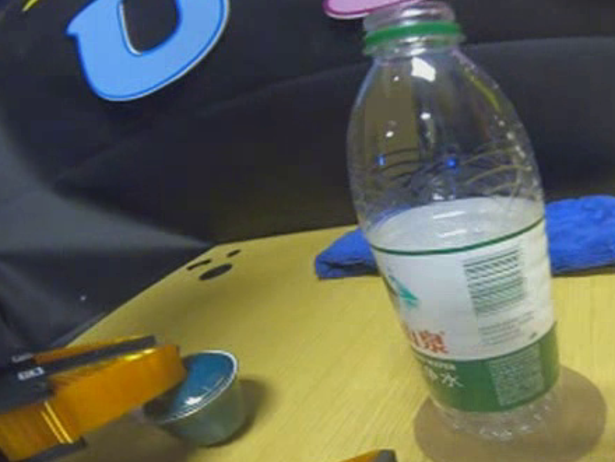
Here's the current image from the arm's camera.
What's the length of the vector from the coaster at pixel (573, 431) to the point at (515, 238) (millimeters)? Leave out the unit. 112
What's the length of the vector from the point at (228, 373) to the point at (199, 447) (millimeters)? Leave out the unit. 66
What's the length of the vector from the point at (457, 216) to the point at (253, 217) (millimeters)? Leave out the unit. 637
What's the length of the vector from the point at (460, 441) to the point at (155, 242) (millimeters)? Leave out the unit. 701
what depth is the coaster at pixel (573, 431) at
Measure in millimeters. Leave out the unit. 140
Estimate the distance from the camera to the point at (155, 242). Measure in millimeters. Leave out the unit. 752
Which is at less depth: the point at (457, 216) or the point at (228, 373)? point at (457, 216)
